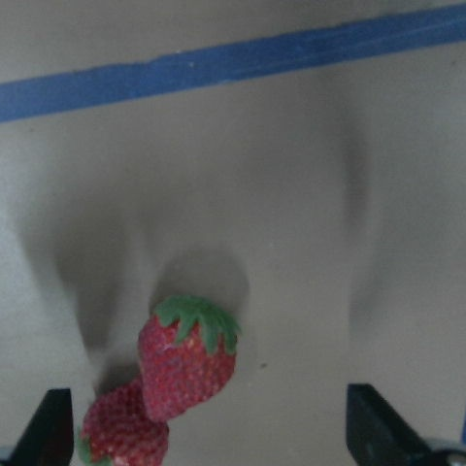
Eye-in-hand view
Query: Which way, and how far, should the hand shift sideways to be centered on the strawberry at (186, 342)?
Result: Left: 8 mm
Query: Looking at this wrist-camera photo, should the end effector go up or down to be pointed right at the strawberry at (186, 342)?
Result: Up
